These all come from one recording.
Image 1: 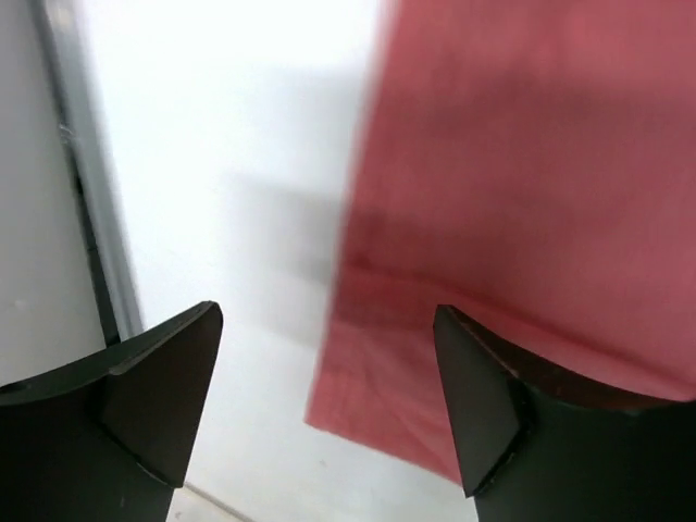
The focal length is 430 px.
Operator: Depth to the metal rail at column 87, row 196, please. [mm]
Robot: 296 millimetres.
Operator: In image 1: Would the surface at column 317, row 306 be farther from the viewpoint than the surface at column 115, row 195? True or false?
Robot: False.
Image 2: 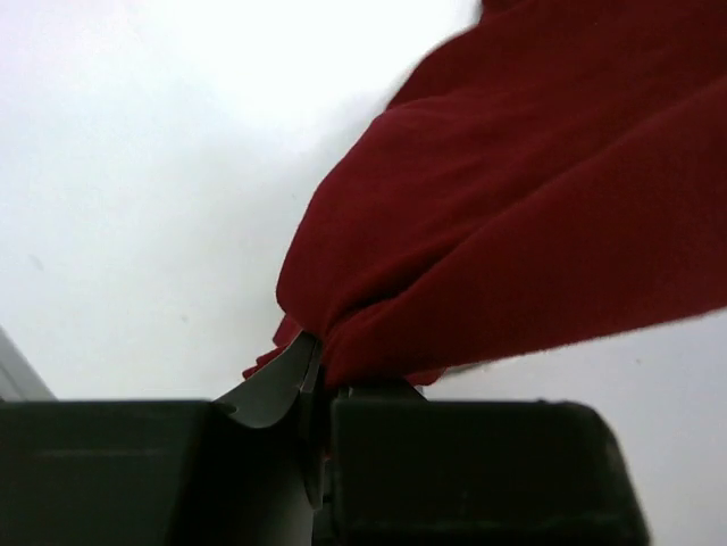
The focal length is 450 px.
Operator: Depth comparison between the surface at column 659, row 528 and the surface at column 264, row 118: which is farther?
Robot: The surface at column 659, row 528.
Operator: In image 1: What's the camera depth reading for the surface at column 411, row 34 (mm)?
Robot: 158 millimetres.
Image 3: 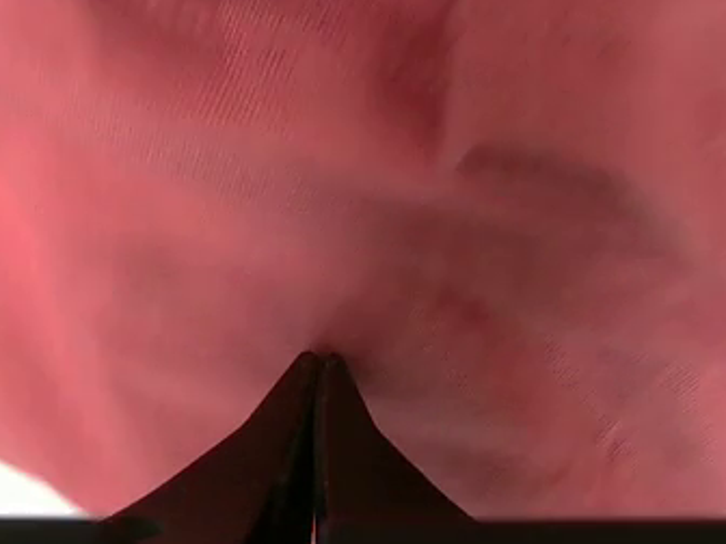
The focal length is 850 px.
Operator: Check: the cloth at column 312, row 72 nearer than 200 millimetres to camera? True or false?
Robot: True.
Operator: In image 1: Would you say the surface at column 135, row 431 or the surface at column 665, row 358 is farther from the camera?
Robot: The surface at column 665, row 358.
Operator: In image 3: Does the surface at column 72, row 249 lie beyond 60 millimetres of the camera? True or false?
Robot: True.
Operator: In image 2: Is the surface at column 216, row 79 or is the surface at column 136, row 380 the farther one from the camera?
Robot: The surface at column 136, row 380.
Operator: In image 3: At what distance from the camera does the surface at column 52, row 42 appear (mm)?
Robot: 130 millimetres.
